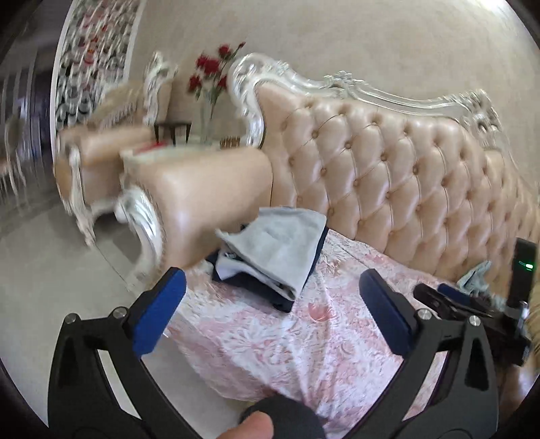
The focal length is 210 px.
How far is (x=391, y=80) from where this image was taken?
0.702 metres

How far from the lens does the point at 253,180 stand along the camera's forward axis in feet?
2.278

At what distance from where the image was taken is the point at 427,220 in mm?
583

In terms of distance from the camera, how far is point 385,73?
704 mm

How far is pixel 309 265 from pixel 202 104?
1.241 m

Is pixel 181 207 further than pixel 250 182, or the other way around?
pixel 250 182

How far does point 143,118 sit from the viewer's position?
1191 mm

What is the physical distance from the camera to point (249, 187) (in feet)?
2.223

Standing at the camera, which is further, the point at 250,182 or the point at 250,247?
the point at 250,182

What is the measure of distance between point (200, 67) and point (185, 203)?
3.839 ft

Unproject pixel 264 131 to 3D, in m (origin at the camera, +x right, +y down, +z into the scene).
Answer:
(-0.032, -0.342, 0.801)

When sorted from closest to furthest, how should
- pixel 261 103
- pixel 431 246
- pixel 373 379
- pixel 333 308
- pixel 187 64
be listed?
pixel 373 379 → pixel 333 308 → pixel 431 246 → pixel 261 103 → pixel 187 64

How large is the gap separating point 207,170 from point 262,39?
0.963 m

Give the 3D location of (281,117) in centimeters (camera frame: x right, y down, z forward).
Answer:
(3.9, -39.1, 75.9)

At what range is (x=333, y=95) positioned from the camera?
0.800 metres

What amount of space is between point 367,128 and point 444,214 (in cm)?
42.1

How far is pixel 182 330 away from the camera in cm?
35.4
